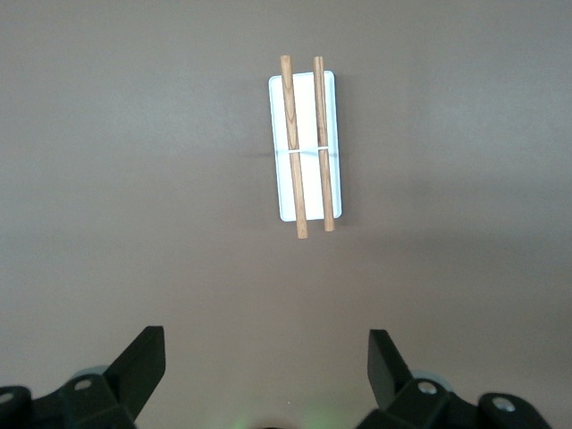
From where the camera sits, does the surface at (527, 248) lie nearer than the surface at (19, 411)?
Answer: nope
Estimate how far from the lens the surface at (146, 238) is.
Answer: 636 millimetres
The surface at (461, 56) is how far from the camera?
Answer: 548 millimetres
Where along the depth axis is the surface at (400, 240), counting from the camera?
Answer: 612 millimetres
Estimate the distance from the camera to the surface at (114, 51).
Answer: 575 millimetres
